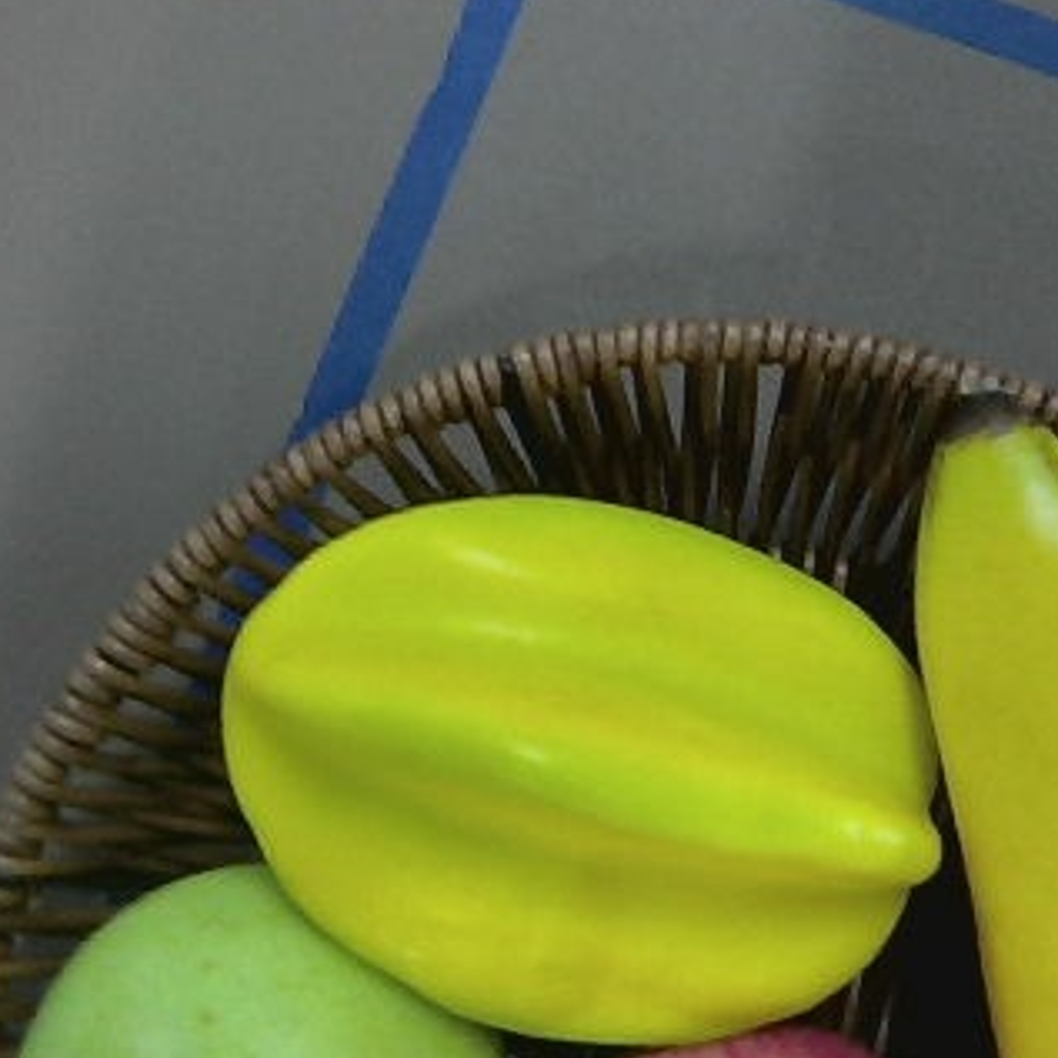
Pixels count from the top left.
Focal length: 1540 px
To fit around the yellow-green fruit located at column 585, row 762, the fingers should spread 10.1 centimeters.
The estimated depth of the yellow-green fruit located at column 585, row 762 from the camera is 20.0 centimeters.
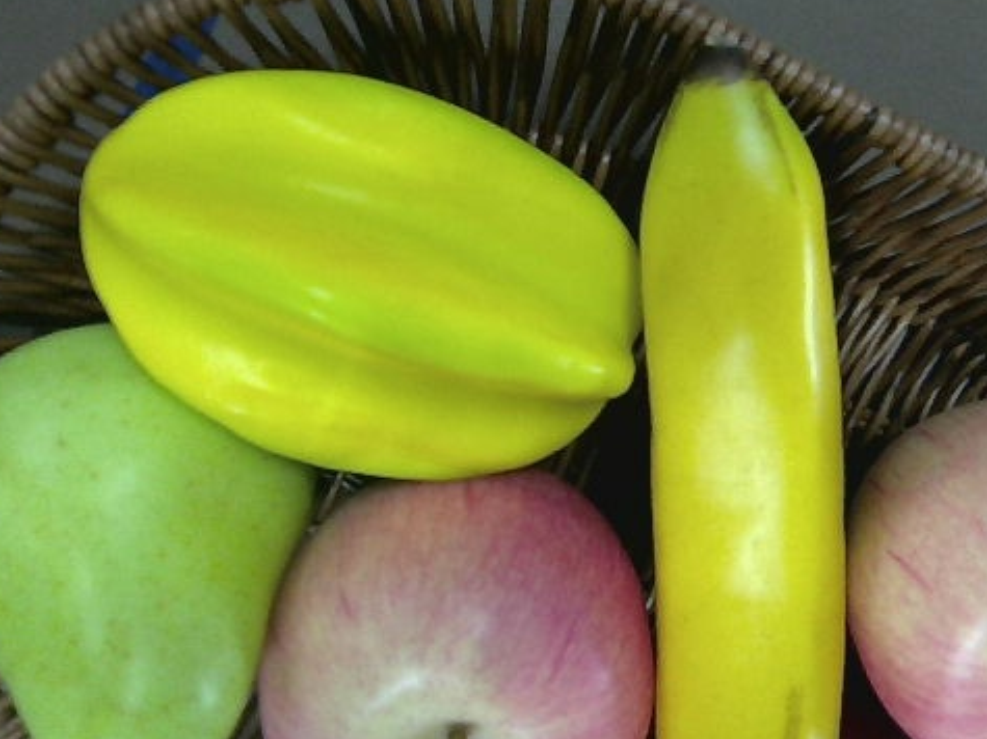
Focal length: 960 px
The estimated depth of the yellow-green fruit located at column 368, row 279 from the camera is 16.0 centimeters.
